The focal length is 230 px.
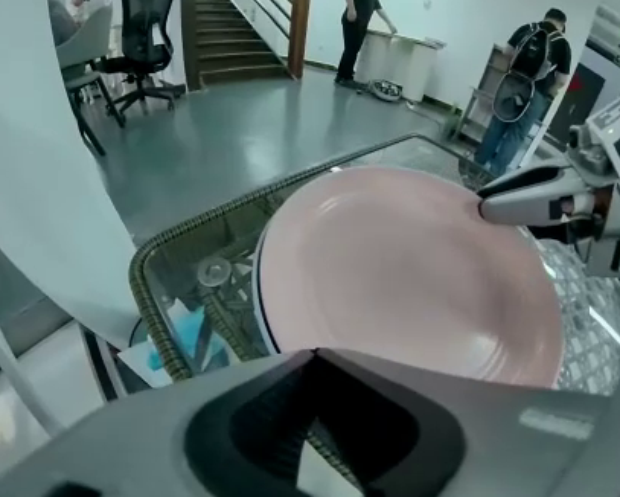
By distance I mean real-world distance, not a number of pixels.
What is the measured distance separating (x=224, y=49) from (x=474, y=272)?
3242 millimetres

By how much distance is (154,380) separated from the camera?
1.344ft

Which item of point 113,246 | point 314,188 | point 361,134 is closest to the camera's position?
point 314,188

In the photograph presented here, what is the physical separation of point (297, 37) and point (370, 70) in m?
1.037

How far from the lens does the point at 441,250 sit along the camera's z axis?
20.5 cm

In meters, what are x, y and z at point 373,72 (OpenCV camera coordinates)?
(0.843, -2.340, 2.528)

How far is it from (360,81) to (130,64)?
270.9 cm

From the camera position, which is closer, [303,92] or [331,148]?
[331,148]

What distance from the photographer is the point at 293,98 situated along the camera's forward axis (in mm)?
1829

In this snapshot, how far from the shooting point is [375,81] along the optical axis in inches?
90.17

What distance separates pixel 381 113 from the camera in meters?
1.874

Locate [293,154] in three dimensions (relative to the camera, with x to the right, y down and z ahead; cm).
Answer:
(-8.7, -48.4, 112.7)

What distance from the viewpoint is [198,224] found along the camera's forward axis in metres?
0.224

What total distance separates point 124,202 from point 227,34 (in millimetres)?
2876

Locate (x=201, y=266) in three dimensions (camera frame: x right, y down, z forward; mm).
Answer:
(-99, 16, 200)

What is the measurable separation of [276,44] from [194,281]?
4.162 meters

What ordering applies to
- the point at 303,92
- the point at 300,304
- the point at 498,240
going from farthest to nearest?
1. the point at 303,92
2. the point at 498,240
3. the point at 300,304

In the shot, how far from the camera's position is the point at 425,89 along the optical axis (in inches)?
101.49

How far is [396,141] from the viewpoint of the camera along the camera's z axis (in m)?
0.445

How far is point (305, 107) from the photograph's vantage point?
66.65 inches

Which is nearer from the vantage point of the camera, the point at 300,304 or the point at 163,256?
the point at 300,304

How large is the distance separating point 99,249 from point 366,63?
11.164ft

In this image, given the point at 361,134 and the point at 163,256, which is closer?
the point at 163,256
